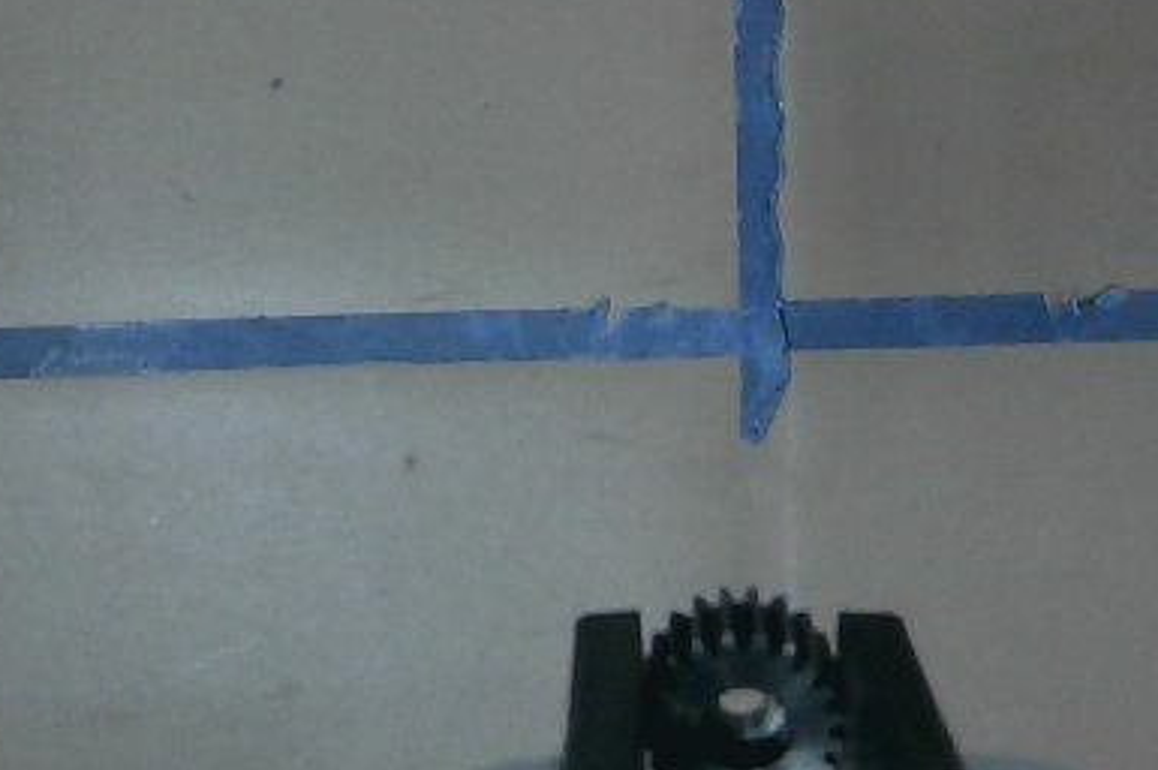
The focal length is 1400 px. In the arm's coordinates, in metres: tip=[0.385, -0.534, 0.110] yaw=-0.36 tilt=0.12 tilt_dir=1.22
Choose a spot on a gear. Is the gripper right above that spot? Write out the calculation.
Gear: at (744, 726)
Where the gripper would land: (737, 702)
Gap right in the picture ~ 0.001 m
Gap up in the picture ~ 0.001 m
Picture right, in the arm's axes = (cos(yaw), sin(yaw)) = (cos(-0.36), sin(-0.36)) = (0.936, -0.352)
Picture up, in the arm's axes = (-sin(yaw), cos(yaw)) = (0.352, 0.936)
Move = gap right * picture right + gap up * picture up = 0.001 * (0.936, -0.352) + 0.001 * (0.352, 0.936) = (0.001, 0.001) m
New position = tip + move = (0.385, -0.534) + (0.001, 0.001) = (0.386, -0.533) m
Length of the move = sqrt(0.001**2 + 0.001**2) = 0.001 m
Lined up (within 0.02 m)? 0.001 < 0.02, so yes
